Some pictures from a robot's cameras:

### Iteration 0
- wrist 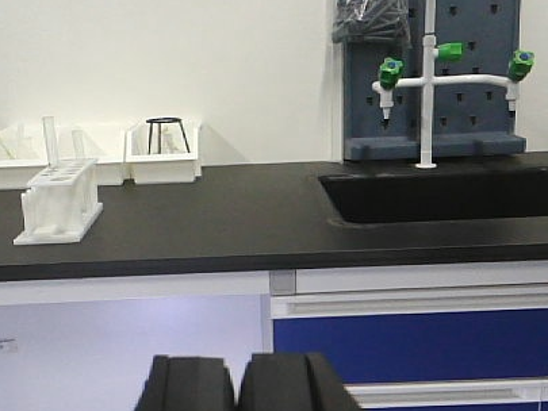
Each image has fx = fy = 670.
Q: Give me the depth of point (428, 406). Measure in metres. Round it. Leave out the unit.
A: 1.0
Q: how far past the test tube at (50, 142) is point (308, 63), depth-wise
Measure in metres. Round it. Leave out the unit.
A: 0.5
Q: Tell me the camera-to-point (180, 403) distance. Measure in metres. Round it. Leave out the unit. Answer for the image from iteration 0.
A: 0.1

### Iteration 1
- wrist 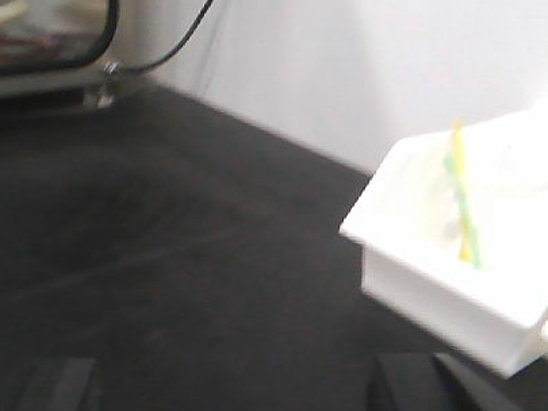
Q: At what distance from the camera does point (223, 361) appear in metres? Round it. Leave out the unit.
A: 0.4
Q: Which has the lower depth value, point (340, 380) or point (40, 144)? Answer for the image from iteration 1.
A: point (340, 380)
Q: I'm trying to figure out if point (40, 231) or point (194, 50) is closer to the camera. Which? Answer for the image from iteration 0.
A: point (40, 231)
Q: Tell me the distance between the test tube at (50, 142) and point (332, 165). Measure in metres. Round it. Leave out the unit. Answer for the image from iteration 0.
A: 0.7
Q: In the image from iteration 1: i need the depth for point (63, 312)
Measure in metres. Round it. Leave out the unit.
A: 0.5
